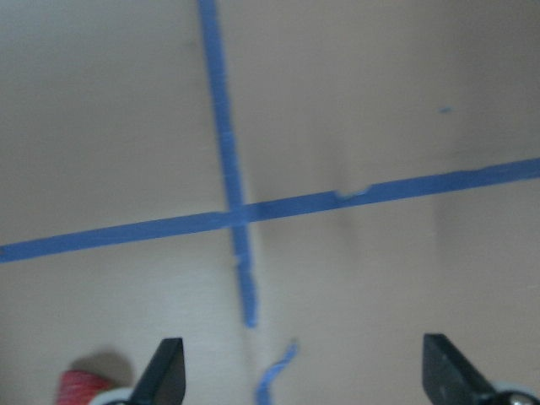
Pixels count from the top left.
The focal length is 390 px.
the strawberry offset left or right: Left: 12.1cm
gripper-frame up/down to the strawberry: Down: 5.1cm
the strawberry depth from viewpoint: 22.0cm
